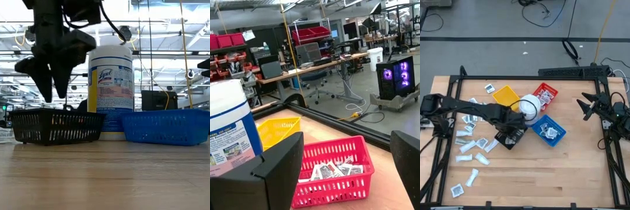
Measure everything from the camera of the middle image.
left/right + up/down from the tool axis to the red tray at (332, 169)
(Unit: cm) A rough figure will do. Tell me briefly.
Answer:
0cm left and 19cm down in the gripper's own frame.
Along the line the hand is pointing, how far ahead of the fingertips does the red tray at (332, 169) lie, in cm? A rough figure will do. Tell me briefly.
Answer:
About 20cm.
